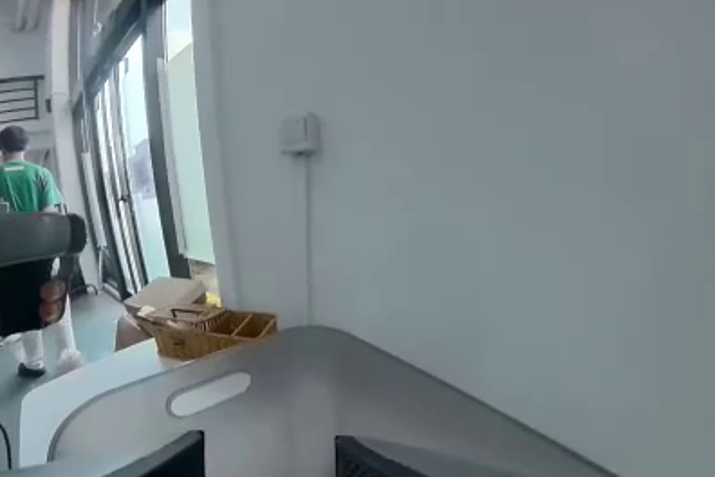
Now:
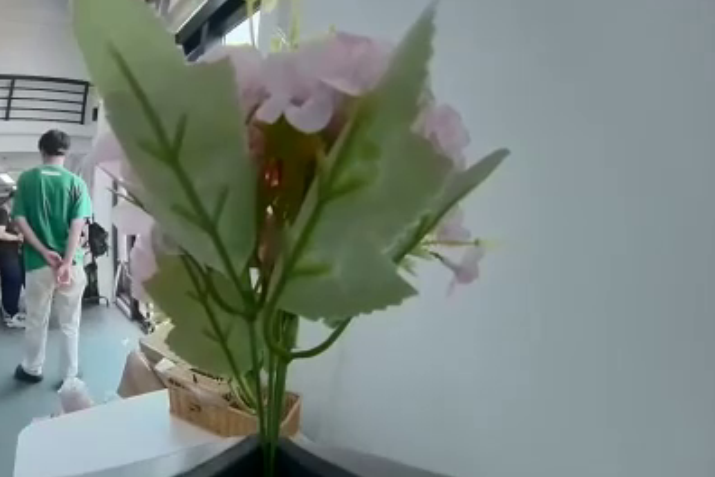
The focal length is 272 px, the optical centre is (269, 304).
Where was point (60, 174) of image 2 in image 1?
[24, 167]
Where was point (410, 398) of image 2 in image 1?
[379, 300]
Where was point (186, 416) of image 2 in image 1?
[173, 354]
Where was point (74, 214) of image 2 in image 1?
[45, 203]
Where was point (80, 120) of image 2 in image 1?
[34, 115]
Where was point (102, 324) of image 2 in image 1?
[92, 309]
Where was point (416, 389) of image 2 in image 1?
[382, 290]
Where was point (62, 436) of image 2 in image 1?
[61, 393]
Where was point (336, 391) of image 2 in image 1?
[312, 310]
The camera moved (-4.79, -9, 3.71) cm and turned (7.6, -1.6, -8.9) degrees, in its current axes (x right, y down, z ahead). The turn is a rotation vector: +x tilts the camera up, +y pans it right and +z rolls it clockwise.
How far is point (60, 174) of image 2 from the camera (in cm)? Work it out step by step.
In image 1: (24, 167)
Lens distortion: too large to triangulate
Estimated depth ≈ 140.3 cm
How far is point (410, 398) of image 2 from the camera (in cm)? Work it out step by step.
In image 1: (379, 300)
Lens distortion: too large to triangulate
Estimated depth ≈ 50.5 cm
